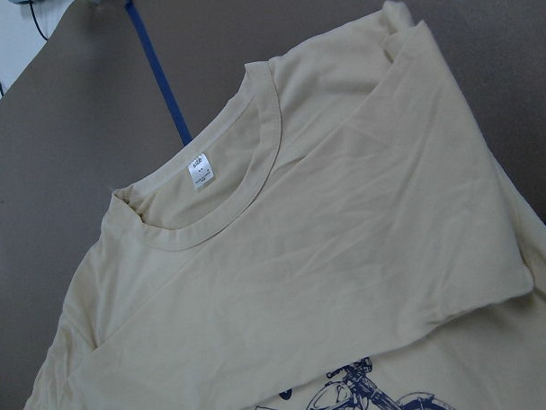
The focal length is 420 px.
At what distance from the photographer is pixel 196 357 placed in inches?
13.24

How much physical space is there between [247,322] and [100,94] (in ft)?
0.894

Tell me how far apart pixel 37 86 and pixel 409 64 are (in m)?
0.422

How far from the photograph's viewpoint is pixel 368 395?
0.268 m

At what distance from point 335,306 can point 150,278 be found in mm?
177

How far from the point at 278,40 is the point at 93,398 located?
36.5 cm

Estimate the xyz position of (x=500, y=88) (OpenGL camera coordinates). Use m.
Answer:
(0.131, 0.067, -0.237)

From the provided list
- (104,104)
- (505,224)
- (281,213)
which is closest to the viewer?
(505,224)

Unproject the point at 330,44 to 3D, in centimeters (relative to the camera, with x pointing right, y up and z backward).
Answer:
(4.0, 11.1, -28.7)

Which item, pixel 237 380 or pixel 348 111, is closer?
pixel 348 111

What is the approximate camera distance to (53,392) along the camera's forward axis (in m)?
0.430

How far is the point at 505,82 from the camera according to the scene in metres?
0.235

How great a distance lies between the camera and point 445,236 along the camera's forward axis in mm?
234

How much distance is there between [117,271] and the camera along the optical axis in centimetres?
39.2

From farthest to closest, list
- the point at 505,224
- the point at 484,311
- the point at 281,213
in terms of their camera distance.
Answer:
the point at 281,213
the point at 484,311
the point at 505,224

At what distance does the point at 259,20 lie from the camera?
32.6 centimetres

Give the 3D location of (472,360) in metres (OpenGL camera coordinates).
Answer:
(0.115, -0.090, -0.237)

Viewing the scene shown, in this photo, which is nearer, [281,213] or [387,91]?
[387,91]

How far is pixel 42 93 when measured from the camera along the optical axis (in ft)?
1.541

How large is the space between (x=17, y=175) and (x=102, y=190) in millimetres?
153

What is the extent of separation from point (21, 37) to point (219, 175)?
0.570 m

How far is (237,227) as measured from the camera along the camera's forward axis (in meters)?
0.323

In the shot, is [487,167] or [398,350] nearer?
[487,167]
